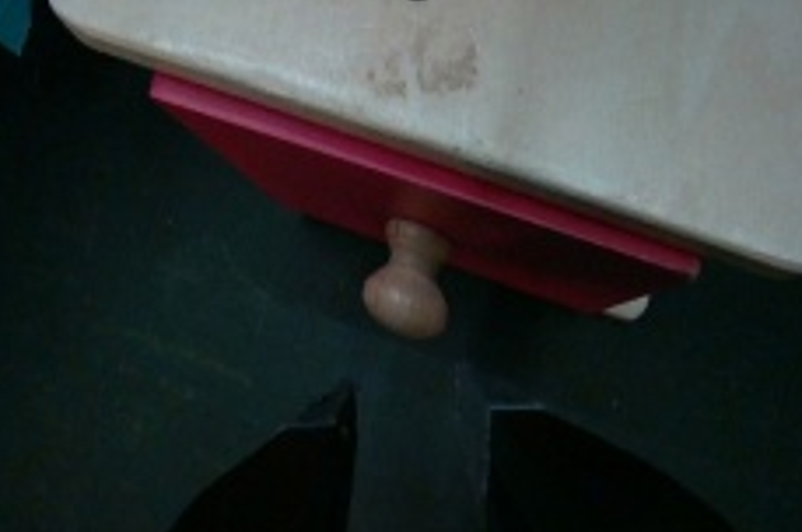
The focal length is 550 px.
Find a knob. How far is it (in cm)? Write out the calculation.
Pixel: (404, 285)
Edge pixels: (365, 280), (436, 280)
Size in the image = 436 - 365 = 71 px
Physical size ≈ 1.9 cm
Distance = focal length · physical size / size in the image = 550 · 1.9 / 71 = 14.7 cm
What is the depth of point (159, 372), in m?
0.220
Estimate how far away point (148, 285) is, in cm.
22.3
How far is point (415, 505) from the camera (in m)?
0.206
